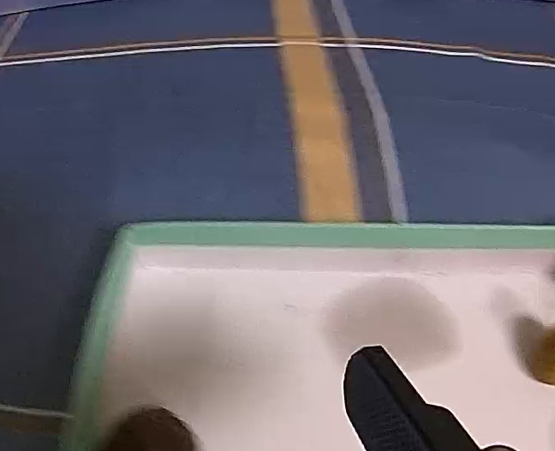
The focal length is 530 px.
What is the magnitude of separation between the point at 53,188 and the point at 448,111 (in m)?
0.220

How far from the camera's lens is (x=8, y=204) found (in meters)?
0.241

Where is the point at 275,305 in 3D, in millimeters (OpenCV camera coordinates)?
(0, 33, 218)

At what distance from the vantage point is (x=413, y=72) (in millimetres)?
303

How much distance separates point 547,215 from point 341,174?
0.114 metres

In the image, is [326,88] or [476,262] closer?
[476,262]

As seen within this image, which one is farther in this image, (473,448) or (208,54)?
(208,54)

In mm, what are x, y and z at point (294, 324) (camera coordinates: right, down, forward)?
(8, 41, 214)

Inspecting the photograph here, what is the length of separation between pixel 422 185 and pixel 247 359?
121 millimetres

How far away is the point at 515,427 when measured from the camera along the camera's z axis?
19.2cm

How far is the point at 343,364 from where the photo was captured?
0.675ft

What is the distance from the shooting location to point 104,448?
15.9cm

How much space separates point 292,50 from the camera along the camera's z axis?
1.014 ft

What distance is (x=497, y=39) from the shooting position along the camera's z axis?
1.090 feet

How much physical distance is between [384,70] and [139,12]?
173mm

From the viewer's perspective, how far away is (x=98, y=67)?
300mm

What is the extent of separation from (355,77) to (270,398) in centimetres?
18.7

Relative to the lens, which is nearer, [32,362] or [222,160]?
[32,362]

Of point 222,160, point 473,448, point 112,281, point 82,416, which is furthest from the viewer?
point 222,160

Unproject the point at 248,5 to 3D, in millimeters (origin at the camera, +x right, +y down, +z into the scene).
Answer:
(-14, -151, 341)

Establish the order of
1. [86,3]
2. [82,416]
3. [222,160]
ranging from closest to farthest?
[82,416]
[222,160]
[86,3]

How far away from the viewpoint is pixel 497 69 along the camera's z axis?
1.027ft
